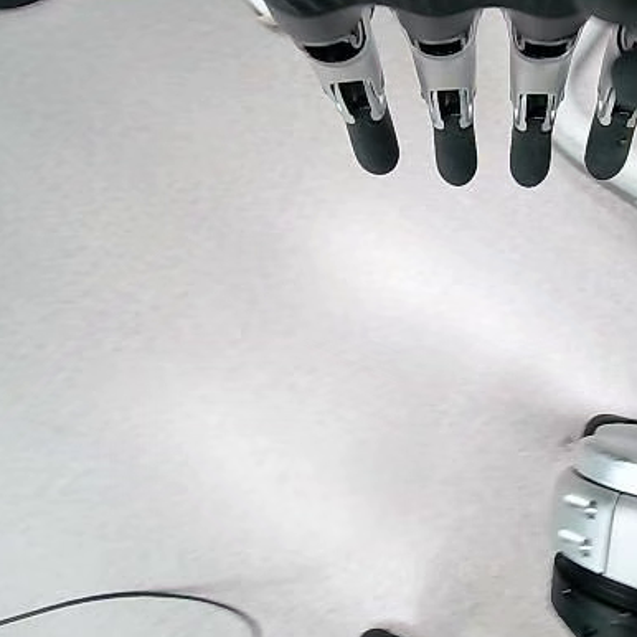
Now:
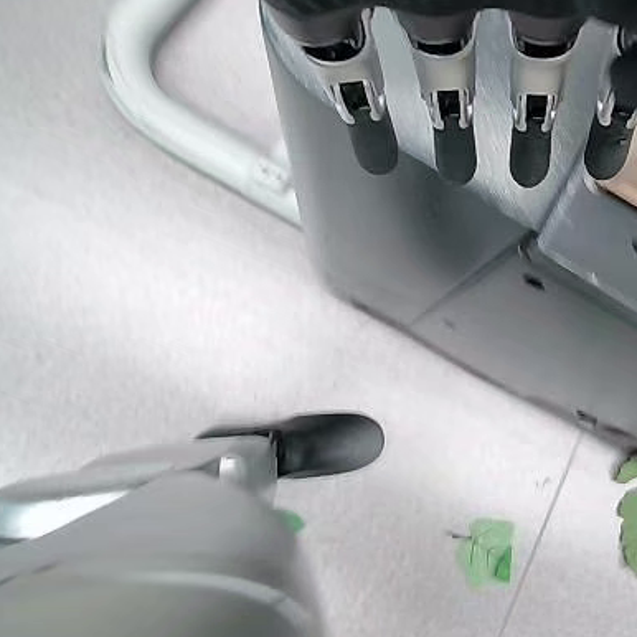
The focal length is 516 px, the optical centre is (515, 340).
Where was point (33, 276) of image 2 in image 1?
[489, 297]
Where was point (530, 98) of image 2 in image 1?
on the gripper
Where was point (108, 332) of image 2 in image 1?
[539, 346]
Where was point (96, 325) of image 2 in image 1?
[531, 340]
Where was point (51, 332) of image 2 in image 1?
[499, 343]
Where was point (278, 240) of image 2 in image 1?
out of view
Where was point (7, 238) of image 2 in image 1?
[472, 266]
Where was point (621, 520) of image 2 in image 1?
out of view
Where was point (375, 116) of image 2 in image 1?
on the gripper
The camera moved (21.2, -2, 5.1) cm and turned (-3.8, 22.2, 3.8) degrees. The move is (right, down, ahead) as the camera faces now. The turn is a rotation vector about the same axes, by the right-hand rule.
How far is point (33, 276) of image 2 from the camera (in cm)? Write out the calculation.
In image 1: (489, 297)
Lens distortion: small
Corrected for the turn = (489, 297) rotated by (3.8, -22.2, -3.8) degrees = (268, 265)
Shift in x = 268 - 33 = 235 px
Pixels from centre = 268 - 515 = -247 px
Depth = (focal length * move right - pixels from centre * move ahead) / shift = (516 * 21.2 - (-247) * 5.1) / 235 = (10939.2 - (-1259.7)) / 235 = 12198.9 / 235 = 51.9 cm
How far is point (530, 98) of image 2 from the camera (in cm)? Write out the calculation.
In image 1: it moves with the camera, so can't triangulate
Depth ≈ 14.4 cm
